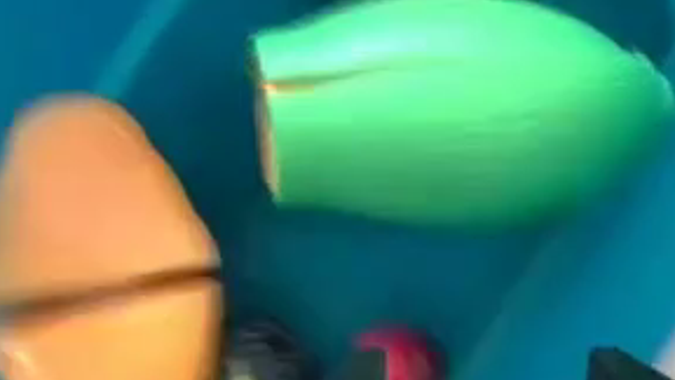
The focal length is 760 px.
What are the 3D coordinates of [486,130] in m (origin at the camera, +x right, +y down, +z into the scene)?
(0.029, -0.011, 0.147)

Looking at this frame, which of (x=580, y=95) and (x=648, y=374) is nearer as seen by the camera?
(x=648, y=374)

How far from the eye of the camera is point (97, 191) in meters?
0.15

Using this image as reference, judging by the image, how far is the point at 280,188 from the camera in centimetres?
15.0

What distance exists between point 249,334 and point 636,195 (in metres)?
0.09

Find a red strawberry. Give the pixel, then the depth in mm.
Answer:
[408, 371], 168 mm

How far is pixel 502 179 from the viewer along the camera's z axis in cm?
15.2

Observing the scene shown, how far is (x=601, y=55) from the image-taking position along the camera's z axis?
0.502 feet

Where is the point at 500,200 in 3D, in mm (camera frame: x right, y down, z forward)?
(34, 2, 155)

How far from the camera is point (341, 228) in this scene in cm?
18.8

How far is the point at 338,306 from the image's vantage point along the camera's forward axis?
7.38 inches

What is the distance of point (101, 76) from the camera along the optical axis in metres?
0.18

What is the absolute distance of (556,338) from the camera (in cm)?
16.4

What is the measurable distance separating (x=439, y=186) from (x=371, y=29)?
0.03 meters

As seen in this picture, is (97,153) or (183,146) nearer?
(97,153)

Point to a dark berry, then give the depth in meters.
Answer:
(251, 367), 0.163 meters

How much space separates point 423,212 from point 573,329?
0.04 m

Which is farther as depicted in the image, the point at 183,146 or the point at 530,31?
the point at 183,146

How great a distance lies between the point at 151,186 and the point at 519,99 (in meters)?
0.07
